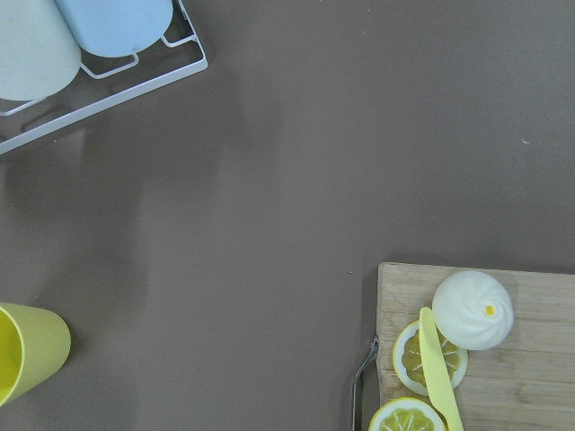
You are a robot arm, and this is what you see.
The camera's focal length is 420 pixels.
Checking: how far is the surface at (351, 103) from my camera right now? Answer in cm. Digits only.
38.5
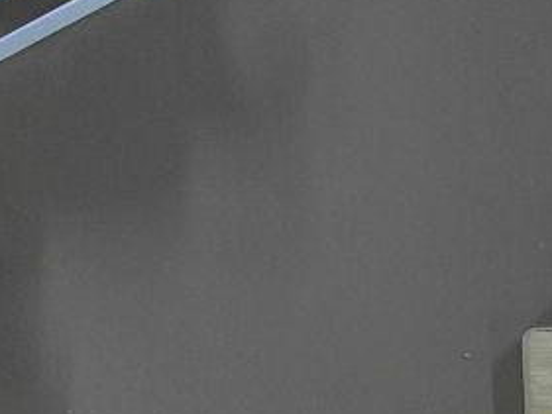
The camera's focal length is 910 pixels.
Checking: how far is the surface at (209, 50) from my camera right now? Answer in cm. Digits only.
43.4
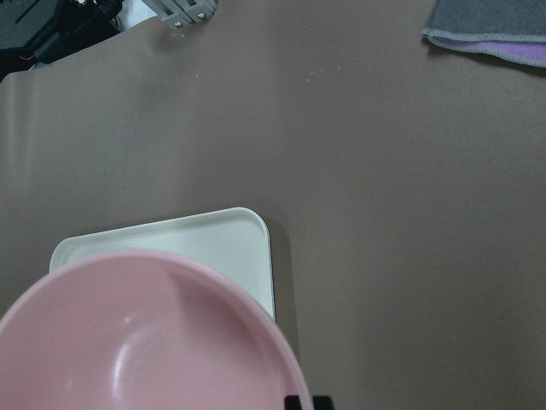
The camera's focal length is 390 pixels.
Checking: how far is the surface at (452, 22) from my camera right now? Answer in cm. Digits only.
33.4
